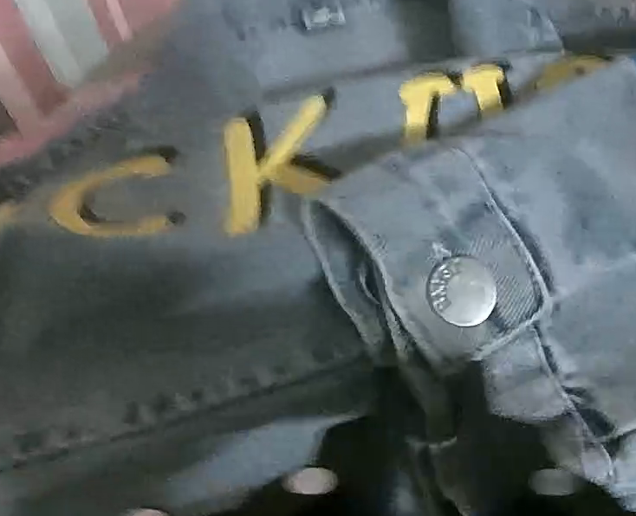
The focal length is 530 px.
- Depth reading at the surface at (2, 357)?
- Approximately 133 millimetres.
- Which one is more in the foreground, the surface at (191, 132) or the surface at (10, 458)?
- the surface at (10, 458)
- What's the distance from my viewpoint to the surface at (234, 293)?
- The camera is 138 millimetres from the surface at (234, 293).
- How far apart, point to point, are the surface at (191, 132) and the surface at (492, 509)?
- roughly 150 millimetres
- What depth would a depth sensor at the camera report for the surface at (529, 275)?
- The camera is 122 millimetres from the surface at (529, 275).
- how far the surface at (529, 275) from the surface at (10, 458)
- My estimate is 146 millimetres.
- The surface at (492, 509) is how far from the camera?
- Maybe 74 millimetres.
